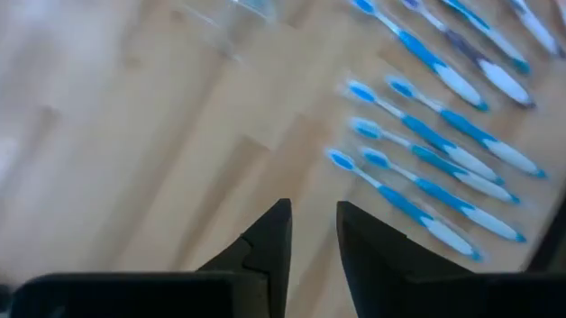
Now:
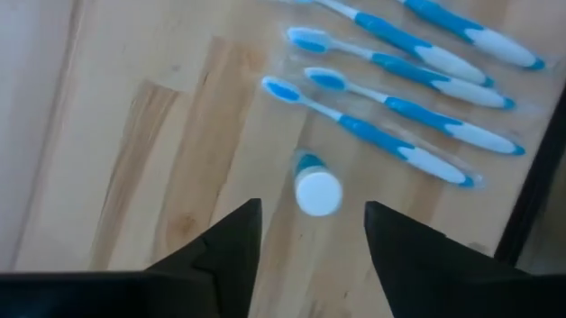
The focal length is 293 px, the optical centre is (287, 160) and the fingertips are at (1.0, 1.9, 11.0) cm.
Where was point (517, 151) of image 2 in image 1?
[519, 239]
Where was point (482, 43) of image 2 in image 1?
[496, 151]
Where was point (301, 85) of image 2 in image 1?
[356, 158]
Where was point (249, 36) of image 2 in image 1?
[322, 117]
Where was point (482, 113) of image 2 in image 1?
[492, 203]
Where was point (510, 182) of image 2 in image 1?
[512, 263]
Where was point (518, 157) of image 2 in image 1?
[520, 244]
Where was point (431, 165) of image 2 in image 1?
[446, 236]
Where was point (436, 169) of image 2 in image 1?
[450, 240]
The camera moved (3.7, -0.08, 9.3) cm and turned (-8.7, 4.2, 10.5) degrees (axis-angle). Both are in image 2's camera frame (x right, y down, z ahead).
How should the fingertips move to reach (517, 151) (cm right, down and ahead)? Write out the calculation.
Same point in image 1: (519, 239)
Lens distortion: small
Without the rotation = (519, 239) rotated by (8.7, -4.2, -10.5) degrees = (488, 152)
Disparity in x = 488 - 517 = -29 px
Pixels from centre = 488 - 287 = 201 px
Depth = (focal length * move right - pixels from centre * move ahead) / disparity = (293 * 3.7 - 201 * 9.3) / (-29) = (1084.1 - 1869.3) / (-29) = -785.2 / (-29) = 27.1 cm
Right of the camera ≈ 21.6 cm
Down from the camera ≈ -0.8 cm
Offset = (right, down, depth) - fingertips = (21.6, -0.8, 27.1) - (1.0, 1.9, 11.0) = (20.6, -2.7, 16.1) cm
Would closing now pinch that exact spot? no
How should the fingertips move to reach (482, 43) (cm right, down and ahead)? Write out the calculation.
Same point in image 1: (496, 151)
Lens distortion: small
Without the rotation = (496, 151) rotated by (8.7, -4.2, -10.5) degrees = (461, 72)
Disparity in y = 72 - 43 = 29 px
Pixels from centre = 72 - 160 = -88 px
Depth = (focal length * move down - pixels from centre * move ahead) / disparity = (293 * (-0.08) - (-88) * 9.3) / 29 = (-23.44 - (-818.4)) / 29 = 794.96 / 29 = 27.4 cm
Right of the camera ≈ 18.5 cm
Down from the camera ≈ -11.1 cm
Offset = (right, down, depth) - fingertips = (18.5, -11.1, 27.4) - (1.0, 1.9, 11.0) = (17.5, -13.0, 16.4) cm
Would closing now pinch that exact spot? no
